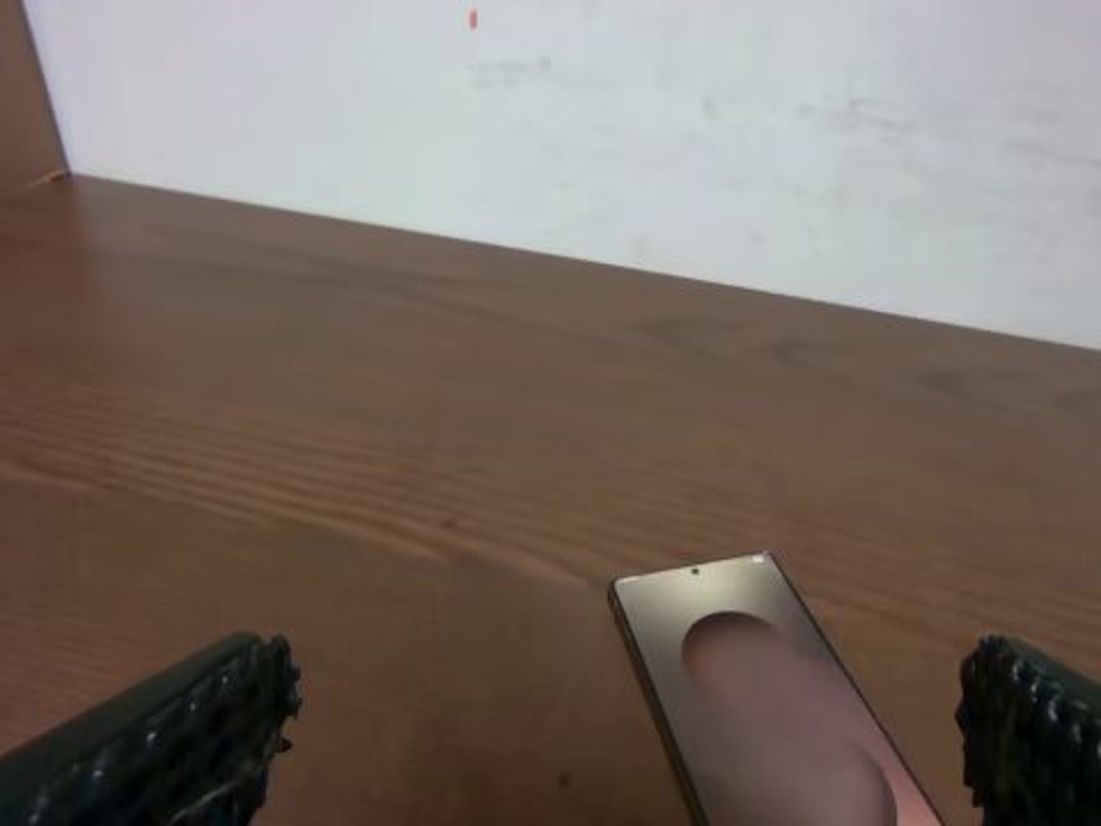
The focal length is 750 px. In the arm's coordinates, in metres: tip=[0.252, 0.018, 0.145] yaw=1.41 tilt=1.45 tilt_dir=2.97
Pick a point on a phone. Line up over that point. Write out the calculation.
Phone: at (785, 758)
Where the gripper would land: below the picture
Error right in the picture ~ 0.074 m
Error up in the picture ~ 0.087 m
Picture right, in the arm's axes = (cos(yaw), sin(yaw)) = (cos(1.41), sin(1.41)) = (0.160, 0.987)
Picture up, in the arm's axes = (-sin(yaw), cos(yaw)) = (-0.987, 0.160)
Move = error right * picture right + error up * picture up = 0.074 * (0.160, 0.987) + 0.087 * (-0.987, 0.160) = (-0.074, 0.087) m
Goal = tip + move = (0.252, 0.018) + (-0.074, 0.087) = (0.178, 0.105) m
Distance to move = sqrt((-0.074)**2 + 0.087**2) = 0.114 m
Lined up before moving (within 0.02 m)? 0.114 >= 0.02, so no
